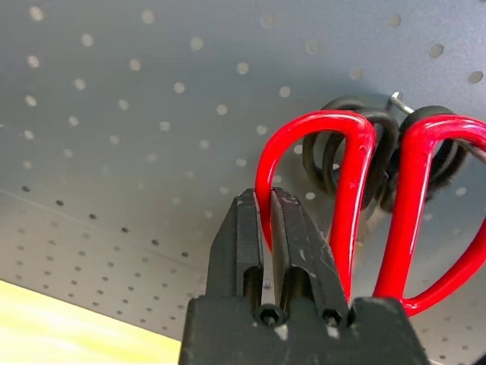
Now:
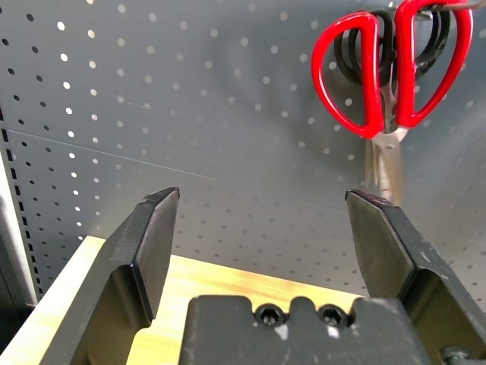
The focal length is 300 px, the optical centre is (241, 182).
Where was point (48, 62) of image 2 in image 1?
out of view
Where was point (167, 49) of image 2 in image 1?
[62, 69]
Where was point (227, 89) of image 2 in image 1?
[149, 143]
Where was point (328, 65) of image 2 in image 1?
[293, 148]
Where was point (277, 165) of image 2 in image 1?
[206, 243]
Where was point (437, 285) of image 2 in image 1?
on the gripper
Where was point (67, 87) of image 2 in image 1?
out of view
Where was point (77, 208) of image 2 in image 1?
out of view
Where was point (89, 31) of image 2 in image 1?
out of view
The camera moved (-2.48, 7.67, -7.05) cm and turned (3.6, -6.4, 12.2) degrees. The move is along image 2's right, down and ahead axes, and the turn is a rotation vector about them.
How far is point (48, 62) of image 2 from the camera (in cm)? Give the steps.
In image 1: out of view, so can't triangulate
Estimated depth ≈ 24.8 cm
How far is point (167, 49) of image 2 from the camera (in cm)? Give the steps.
In image 1: (62, 69)
Lens distortion: small
Without the rotation = (62, 69) rotated by (-3.6, 6.4, -12.2) degrees = (91, 130)
Disparity in y = 130 − 49 = 81 px
Pixels from centre = 130 − 182 = -52 px
Depth = (focal length × move down − pixels from centre × move ahead) / disparity = (300 × 7.67 − (-52) × (-7.05)) / 81 = (2301 − 366.6) / 81 = 1934.4 / 81 = 23.9 cm
